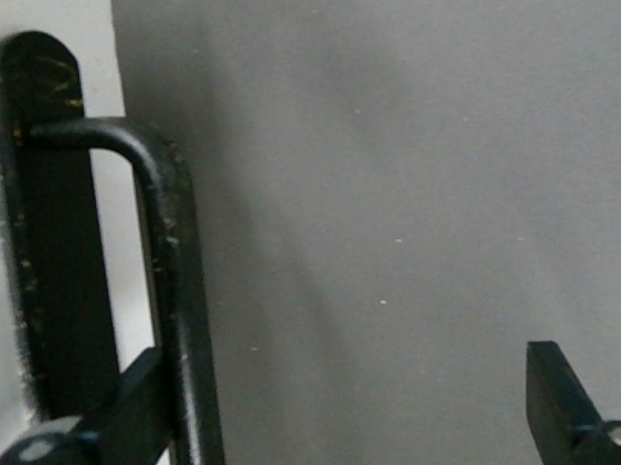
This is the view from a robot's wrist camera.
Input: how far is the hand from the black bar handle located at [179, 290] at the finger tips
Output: 6 cm in a straight line.
